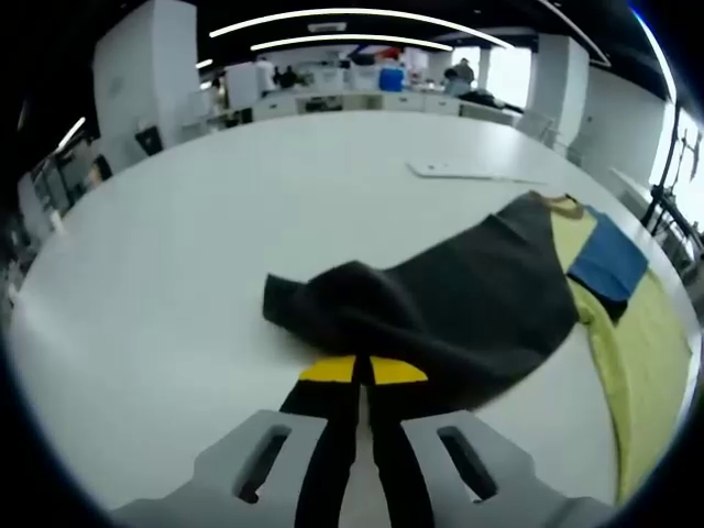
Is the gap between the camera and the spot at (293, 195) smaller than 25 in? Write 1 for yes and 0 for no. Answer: 1
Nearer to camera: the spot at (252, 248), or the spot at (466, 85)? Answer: the spot at (252, 248)
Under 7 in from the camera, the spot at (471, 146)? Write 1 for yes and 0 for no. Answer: 0
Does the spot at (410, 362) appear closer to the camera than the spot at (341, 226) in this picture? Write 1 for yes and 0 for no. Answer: 1
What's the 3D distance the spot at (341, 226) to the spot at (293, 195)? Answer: approx. 3.4 in
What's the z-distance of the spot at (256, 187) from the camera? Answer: approx. 10.8 in
